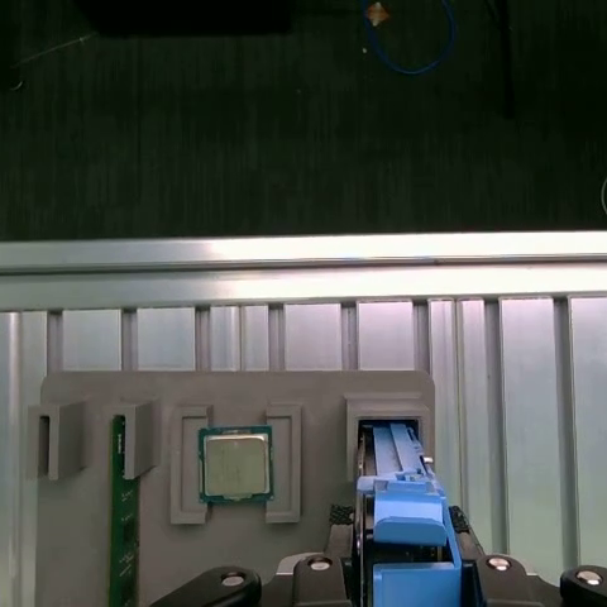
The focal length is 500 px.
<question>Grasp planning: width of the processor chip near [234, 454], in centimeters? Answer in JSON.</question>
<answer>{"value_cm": 3.5}</answer>
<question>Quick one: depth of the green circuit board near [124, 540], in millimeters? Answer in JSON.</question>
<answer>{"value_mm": 243}</answer>
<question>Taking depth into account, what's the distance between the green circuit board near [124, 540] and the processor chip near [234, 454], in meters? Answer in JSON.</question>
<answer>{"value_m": 0.067}</answer>
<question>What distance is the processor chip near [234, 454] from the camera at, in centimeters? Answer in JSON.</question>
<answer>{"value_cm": 24.9}</answer>
